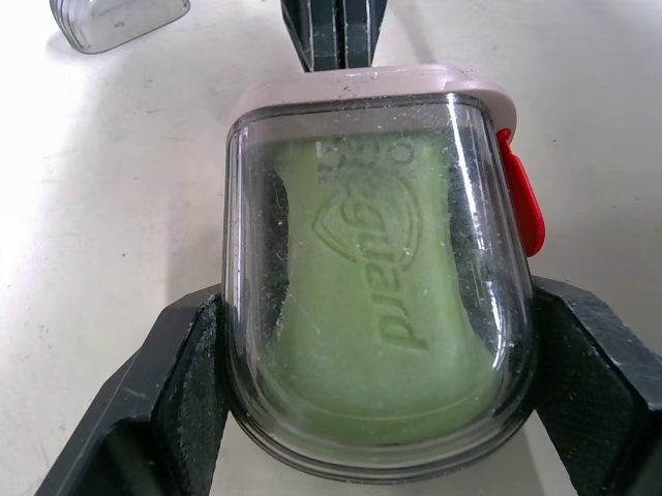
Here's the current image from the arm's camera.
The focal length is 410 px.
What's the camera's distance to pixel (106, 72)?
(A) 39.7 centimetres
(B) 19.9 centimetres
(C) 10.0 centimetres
(B)
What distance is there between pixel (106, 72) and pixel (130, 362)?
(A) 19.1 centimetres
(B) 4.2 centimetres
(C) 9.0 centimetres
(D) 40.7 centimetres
(A)
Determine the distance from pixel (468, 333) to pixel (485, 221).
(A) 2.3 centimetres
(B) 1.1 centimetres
(A)
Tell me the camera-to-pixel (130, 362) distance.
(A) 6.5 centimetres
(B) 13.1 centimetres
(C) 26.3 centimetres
(A)
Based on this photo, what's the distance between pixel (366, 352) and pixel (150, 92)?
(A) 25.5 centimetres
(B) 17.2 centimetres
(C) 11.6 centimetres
(B)
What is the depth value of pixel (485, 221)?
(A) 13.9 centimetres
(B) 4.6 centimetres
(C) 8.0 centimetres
(C)
